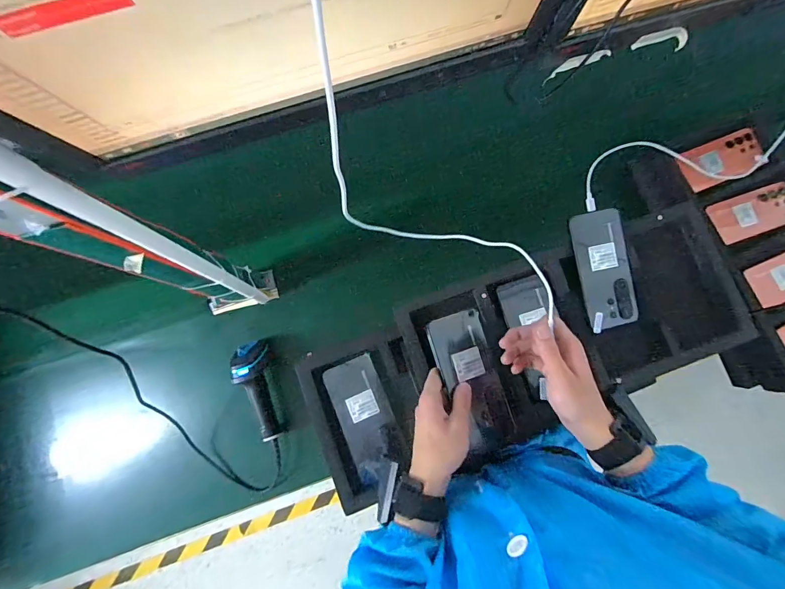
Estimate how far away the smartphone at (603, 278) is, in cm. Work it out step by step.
Edge pixels: (592, 211), (616, 326)
Physical size across the line of sight ~ 17.4 cm
Size in pixels = sqrt((616 - 592)**2 + (326 - 211)**2) = 117 px
Focal length ~ 380 px
Distance from the camera = focal length * physical size / size in pixels = 380 * 17.4 / 117 = 56.5 cm
